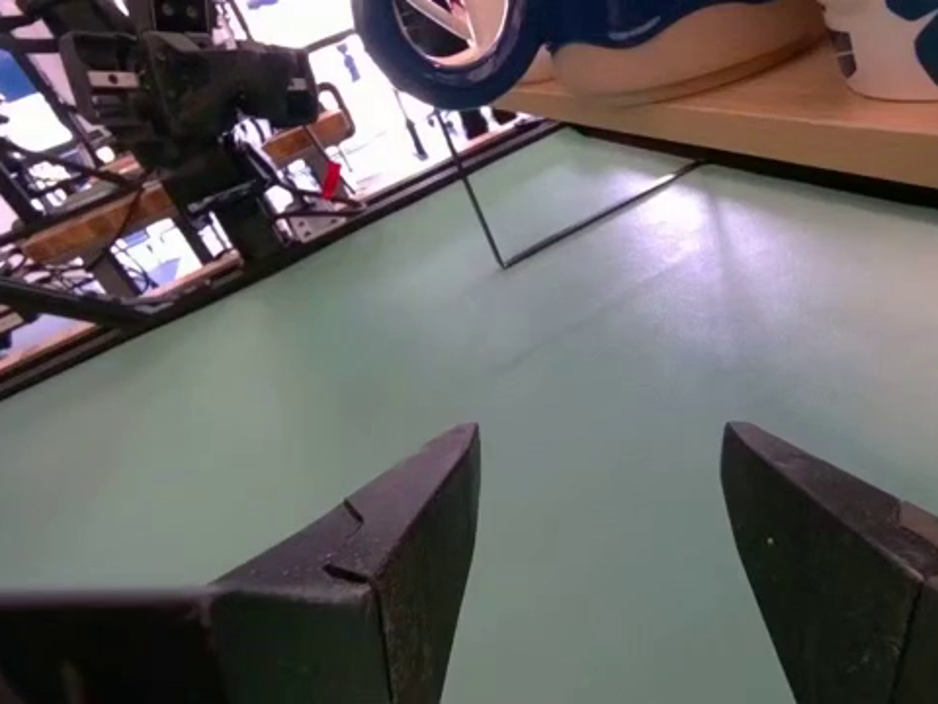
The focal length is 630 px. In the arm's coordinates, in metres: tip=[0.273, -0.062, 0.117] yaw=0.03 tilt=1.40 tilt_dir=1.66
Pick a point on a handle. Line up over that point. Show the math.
Handle: pixel (456, 87)
Spot straight below the gripper: below the image
Gap right in the image ≈ -0.031 m
Gap up in the image ≈ 0.147 m
Image right, in the arm's axes = (cos(yaw), sin(yaw)) = (cos(0.03), sin(0.03)) = (1.000, 0.030)
Image up, in the arm's axes = (-sin(yaw), cos(yaw)) = (-0.030, 1.000)
Move = gap right × image right + gap up × image up = -0.031 × (1.000, 0.030) + 0.147 × (-0.030, 1.000) = (-0.035, 0.146) m
Target = tip + move = (0.273, -0.062) + (-0.035, 0.146) = (0.238, 0.084) m
Length of the move = √((-0.035)² + 0.146²) = 0.150 m
Lined up to begin with (within 0.02 m)? 0.150 ≥ 0.02, so no
